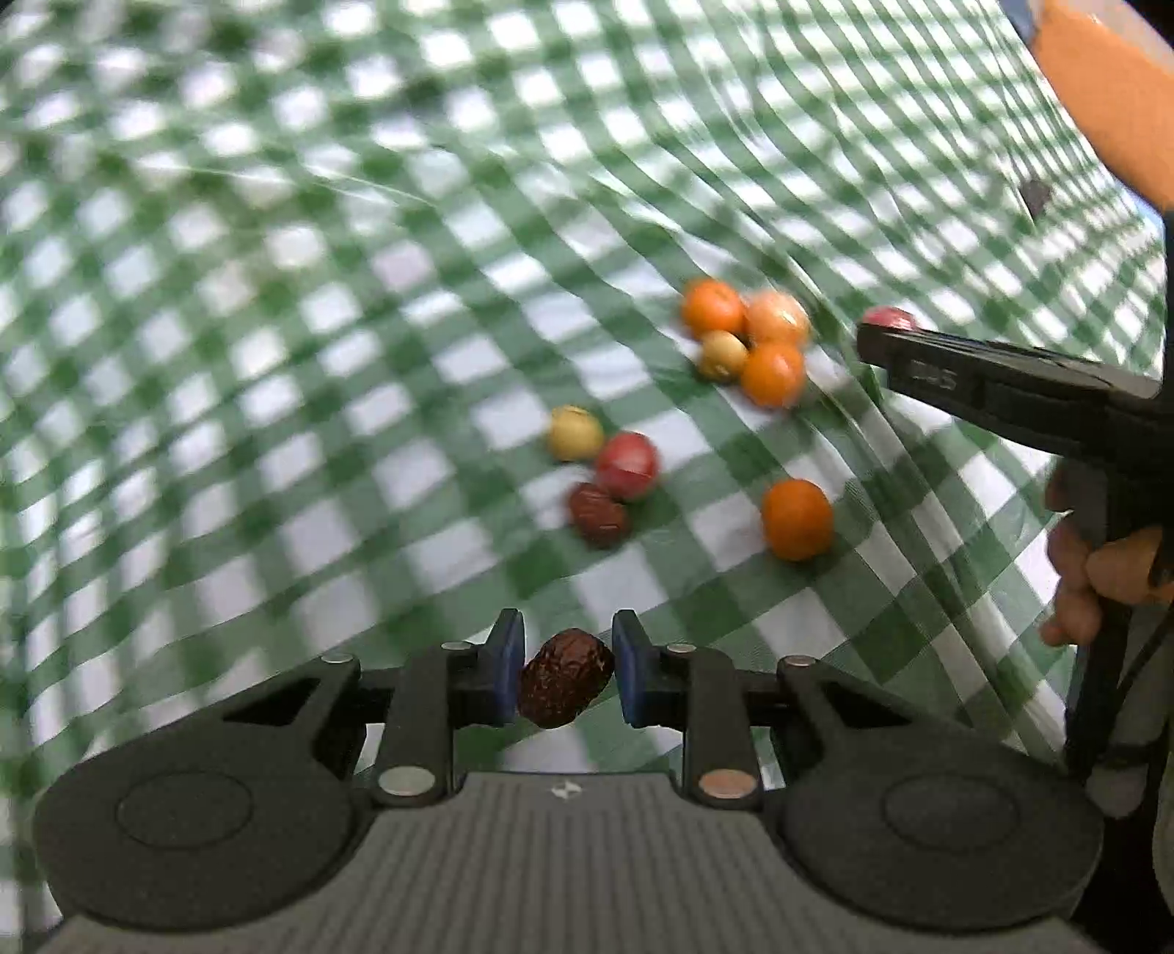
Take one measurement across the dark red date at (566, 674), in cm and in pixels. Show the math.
Physical size ≈ 2.9 cm
Edge pixels: (527, 719), (599, 638)
Size in pixels = √((599 - 527)² + (719 - 638)²) = 108 px
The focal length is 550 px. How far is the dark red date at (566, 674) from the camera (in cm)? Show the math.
Distance from the camera = focal length × physical size / size in pixels = 550 × 2.9 / 108 = 14.8 cm
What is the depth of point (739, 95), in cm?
40.6
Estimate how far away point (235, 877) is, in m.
0.036
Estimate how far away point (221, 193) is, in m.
0.294
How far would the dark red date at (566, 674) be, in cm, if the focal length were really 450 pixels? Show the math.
Distance from the camera = focal length × physical size / size in pixels = 450 × 2.9 / 108 = 12.1 cm
